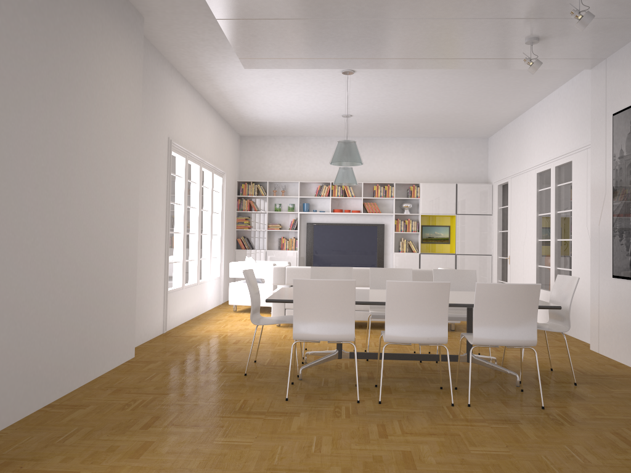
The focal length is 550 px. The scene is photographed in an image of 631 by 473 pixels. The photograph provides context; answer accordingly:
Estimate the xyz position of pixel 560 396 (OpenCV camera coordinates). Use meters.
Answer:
(1.97, 1.38, 4.39)

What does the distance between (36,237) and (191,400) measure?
1.61 metres

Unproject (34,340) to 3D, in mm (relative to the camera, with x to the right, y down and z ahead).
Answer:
(-1924, 793, 3737)

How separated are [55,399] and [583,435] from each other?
12.0ft

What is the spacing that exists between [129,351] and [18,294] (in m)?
2.03

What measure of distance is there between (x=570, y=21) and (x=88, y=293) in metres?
5.00

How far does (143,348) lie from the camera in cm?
598

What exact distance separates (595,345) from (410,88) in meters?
4.27

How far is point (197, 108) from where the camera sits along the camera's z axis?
333 inches

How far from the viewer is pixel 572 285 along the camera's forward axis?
4.91m

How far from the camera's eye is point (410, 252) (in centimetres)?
1165

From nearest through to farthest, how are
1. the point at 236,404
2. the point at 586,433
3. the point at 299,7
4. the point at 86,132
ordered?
1. the point at 586,433
2. the point at 236,404
3. the point at 86,132
4. the point at 299,7

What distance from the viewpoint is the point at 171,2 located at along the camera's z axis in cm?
530

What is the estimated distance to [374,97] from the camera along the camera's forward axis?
338 inches

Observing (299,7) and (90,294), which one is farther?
(299,7)

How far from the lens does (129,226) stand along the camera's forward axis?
5.36 m

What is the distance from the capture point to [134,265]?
18.1 ft

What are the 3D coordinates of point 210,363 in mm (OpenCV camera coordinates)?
(-1024, 1351, 5323)

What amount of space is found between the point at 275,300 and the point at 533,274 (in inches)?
227

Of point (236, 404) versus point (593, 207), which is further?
point (593, 207)

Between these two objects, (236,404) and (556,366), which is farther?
(556,366)

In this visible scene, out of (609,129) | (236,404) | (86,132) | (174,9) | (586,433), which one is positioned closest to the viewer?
(586,433)

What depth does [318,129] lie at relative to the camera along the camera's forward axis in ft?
36.6
